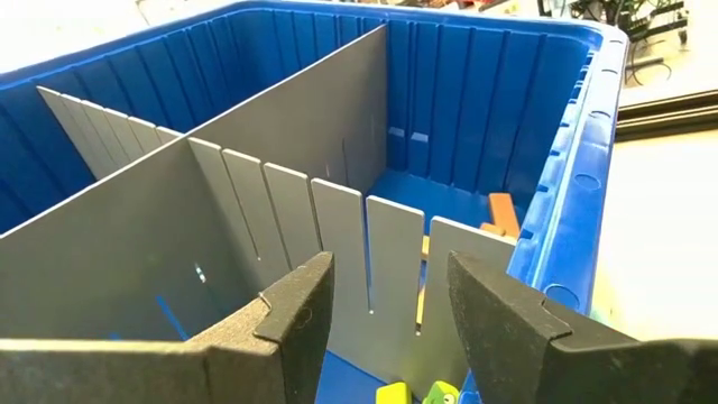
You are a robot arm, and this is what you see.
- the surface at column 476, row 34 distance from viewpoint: 285mm
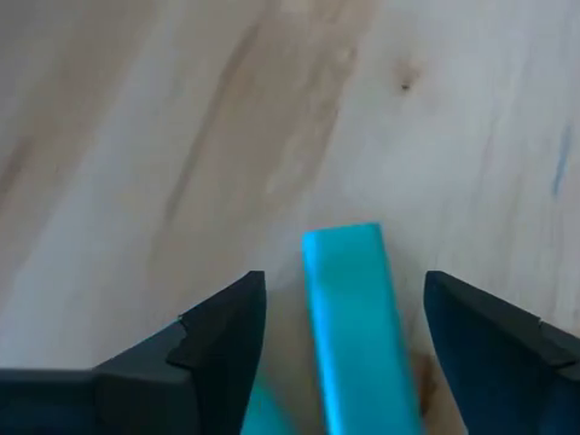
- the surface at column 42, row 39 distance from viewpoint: 162mm
